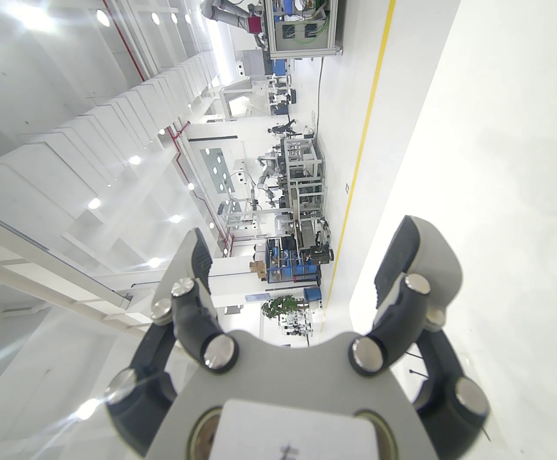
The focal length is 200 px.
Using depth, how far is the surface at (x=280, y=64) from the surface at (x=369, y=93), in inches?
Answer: 424.9in
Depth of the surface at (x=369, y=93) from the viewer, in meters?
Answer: 1.889m
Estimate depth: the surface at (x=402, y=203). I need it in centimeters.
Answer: 38.3cm
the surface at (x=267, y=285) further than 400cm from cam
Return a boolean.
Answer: true
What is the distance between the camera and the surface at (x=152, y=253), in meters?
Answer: 9.391m
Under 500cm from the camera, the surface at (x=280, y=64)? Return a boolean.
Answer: false
